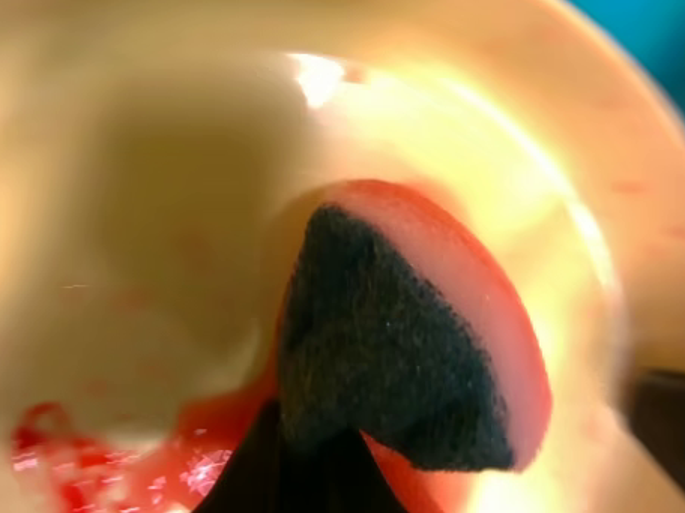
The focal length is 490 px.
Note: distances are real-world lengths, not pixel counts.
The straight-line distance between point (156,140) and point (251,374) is 0.05 metres.
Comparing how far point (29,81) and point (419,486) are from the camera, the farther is point (419,486).
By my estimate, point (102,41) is 0.07 metres from the camera.
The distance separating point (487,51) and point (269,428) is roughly 0.07 metres.
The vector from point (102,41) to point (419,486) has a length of 0.10 metres.
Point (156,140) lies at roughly 0.08 metres from the camera.
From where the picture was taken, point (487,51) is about 0.09 metres away.
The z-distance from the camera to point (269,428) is 0.08 metres.
